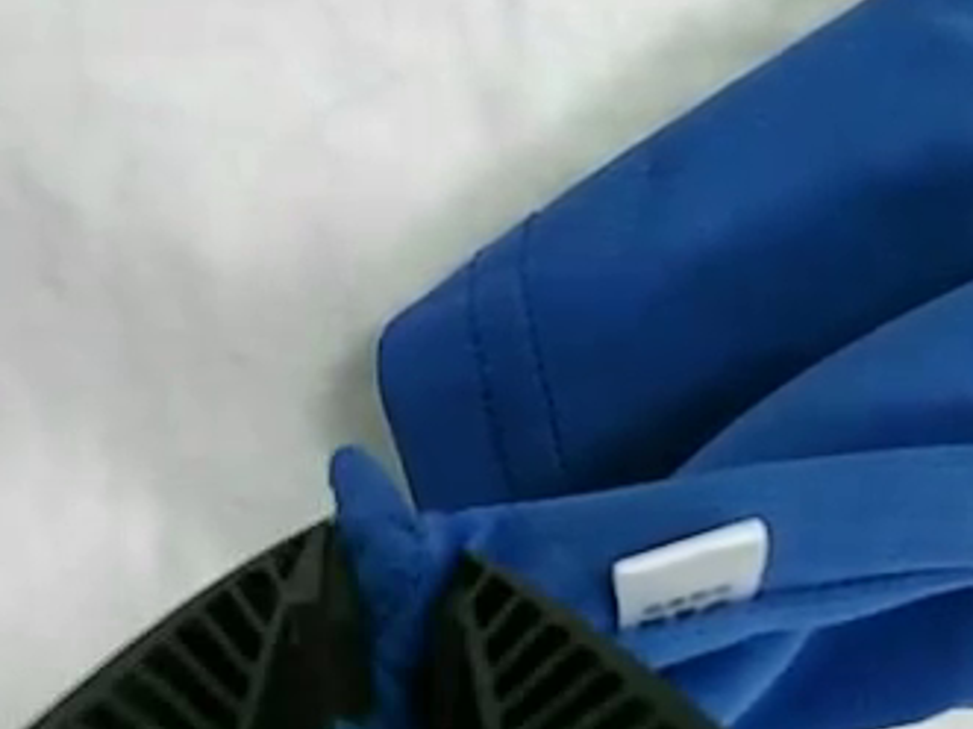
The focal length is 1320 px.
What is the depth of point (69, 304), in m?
0.180
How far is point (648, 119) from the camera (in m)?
0.169
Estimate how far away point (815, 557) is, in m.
0.140
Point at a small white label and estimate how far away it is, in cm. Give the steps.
Pixel: (686, 571)
Endpoints: (616, 593), (770, 553)
Apparent size = sqrt((770 - 616)^2 + (593 - 553)^2) = 159 px
True size ≈ 1.7 cm
Distance from the camera = focal length * true size / apparent size = 1320 * 1.7 / 159 = 14.1 cm
